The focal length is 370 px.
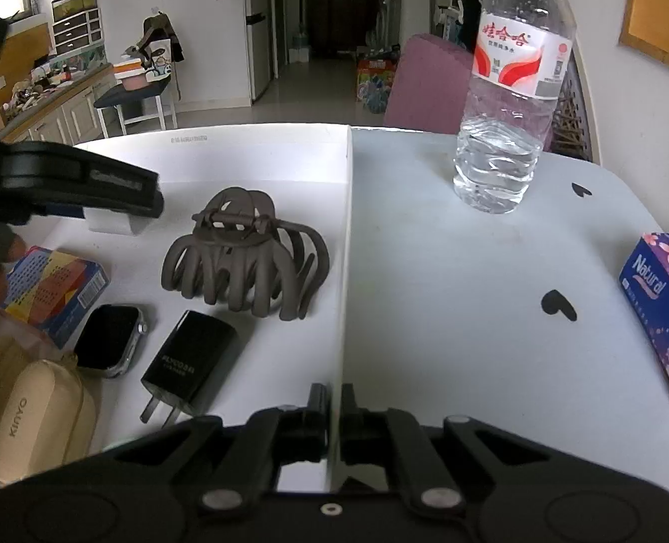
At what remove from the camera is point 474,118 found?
0.247 meters

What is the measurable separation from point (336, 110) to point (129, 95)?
1.361 metres

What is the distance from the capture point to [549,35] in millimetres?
173

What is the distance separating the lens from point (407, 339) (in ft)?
0.641

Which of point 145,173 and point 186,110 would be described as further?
point 186,110

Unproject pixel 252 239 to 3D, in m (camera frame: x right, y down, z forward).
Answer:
(-0.041, -0.016, 0.185)

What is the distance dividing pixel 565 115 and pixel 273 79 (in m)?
3.034

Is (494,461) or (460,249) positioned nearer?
(494,461)

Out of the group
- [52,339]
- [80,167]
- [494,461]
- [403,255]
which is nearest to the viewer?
[494,461]

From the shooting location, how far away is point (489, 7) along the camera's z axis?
188mm

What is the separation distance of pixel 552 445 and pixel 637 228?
276 millimetres

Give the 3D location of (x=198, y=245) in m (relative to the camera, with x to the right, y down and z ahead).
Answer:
(-0.072, -0.014, 0.188)

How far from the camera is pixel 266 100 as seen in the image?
2.596 meters

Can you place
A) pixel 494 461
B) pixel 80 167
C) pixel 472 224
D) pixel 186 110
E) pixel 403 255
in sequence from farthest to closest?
pixel 186 110 > pixel 472 224 > pixel 403 255 > pixel 80 167 > pixel 494 461

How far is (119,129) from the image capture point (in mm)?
2124

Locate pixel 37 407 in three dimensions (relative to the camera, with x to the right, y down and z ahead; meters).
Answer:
(-0.129, 0.056, 0.115)

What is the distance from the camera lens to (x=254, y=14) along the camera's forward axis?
7.088ft

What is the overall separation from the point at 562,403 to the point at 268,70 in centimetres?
323.0

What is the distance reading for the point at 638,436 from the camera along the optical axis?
0.143 metres

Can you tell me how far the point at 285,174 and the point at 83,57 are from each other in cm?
278.7

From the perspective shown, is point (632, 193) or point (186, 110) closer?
point (632, 193)

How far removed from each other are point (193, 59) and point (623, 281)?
281.0cm

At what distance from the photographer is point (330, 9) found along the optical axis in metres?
3.358
